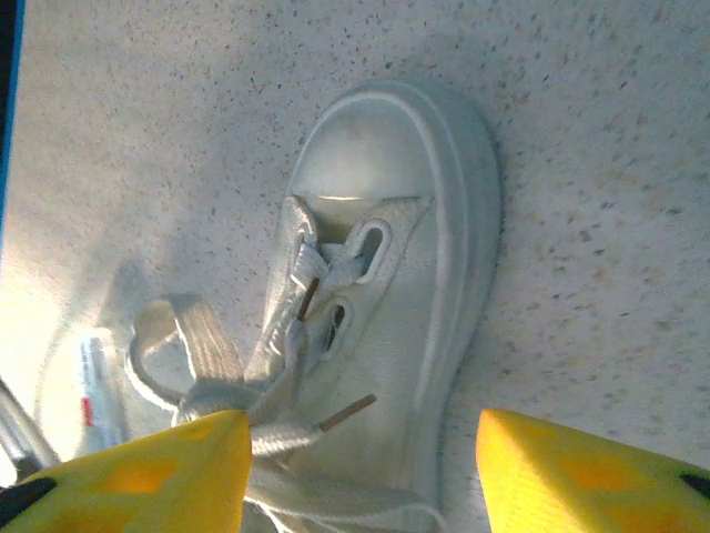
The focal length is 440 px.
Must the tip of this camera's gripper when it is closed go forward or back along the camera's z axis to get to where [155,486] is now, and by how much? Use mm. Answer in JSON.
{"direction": "back", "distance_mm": 24}

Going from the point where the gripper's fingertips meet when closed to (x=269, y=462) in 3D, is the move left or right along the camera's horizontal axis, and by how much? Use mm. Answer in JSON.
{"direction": "left", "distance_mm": 29}

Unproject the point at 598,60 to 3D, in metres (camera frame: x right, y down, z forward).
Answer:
(0.089, -0.078, 0.159)

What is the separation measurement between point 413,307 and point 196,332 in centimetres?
7.8

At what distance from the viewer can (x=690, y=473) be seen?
6.3 centimetres

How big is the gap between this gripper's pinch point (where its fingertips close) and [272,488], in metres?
0.058

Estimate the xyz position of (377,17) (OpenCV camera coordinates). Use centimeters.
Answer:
(1.0, -12.6, 21.4)

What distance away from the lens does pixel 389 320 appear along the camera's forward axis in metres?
0.155

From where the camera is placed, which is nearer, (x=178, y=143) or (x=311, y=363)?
(x=311, y=363)

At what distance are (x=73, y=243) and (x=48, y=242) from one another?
0.063 m

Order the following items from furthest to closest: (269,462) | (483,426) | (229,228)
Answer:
(229,228), (269,462), (483,426)

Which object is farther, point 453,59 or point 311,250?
point 453,59

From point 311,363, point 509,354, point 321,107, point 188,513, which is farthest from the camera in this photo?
point 321,107

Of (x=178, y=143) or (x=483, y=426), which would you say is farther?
(x=178, y=143)

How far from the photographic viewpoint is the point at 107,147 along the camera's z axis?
0.374 metres

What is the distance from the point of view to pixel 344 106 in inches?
6.51

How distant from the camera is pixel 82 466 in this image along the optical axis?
0.223ft

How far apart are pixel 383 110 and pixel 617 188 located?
8.9 cm

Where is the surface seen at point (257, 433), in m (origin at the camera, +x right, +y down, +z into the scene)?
(-0.028, 0.047, 0.124)

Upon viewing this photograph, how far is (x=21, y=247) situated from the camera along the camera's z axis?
0.493m

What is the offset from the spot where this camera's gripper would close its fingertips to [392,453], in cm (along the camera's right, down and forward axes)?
(1.1, 3.1, 6.2)

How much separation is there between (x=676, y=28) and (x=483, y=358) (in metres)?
0.137

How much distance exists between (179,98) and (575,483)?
333 mm

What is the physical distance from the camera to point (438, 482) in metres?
0.197

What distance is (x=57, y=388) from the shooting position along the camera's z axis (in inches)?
17.29

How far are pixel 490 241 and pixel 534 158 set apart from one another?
3.8 cm

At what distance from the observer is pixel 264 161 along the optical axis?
0.261 meters
